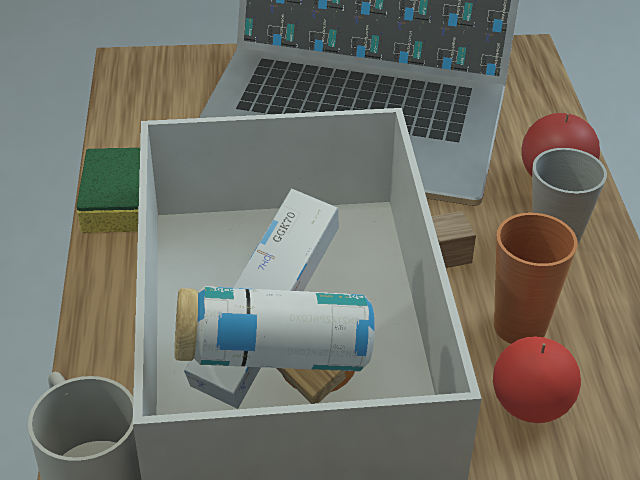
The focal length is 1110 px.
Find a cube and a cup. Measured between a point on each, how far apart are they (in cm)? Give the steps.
Cube: pixel (455, 238), depth ≈ 109.0 cm
Cup: pixel (568, 177), depth ≈ 114.3 cm
Gap in the image plane ≈ 13.8 cm
Depth gap = 114.3 − 109.0 = 5.3 cm
Distance = √(gap in the image plane² + depth gap²) = √(13.8² + 5.3²) = 14.8 cm
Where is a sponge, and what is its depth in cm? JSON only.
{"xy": [109, 190], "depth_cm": 114.2}
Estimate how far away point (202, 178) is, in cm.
113.9
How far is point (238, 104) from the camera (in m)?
1.301
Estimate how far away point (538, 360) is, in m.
0.931
